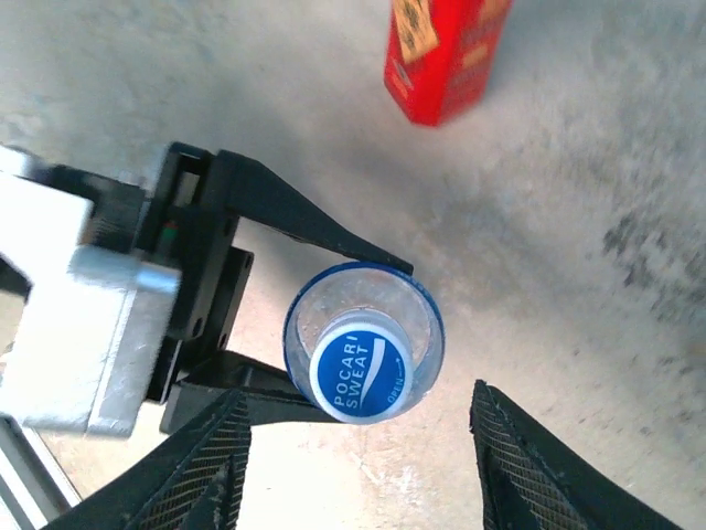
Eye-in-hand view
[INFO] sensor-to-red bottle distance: 223 mm
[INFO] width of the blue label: 25 mm
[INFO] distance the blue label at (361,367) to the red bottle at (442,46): 179 mm
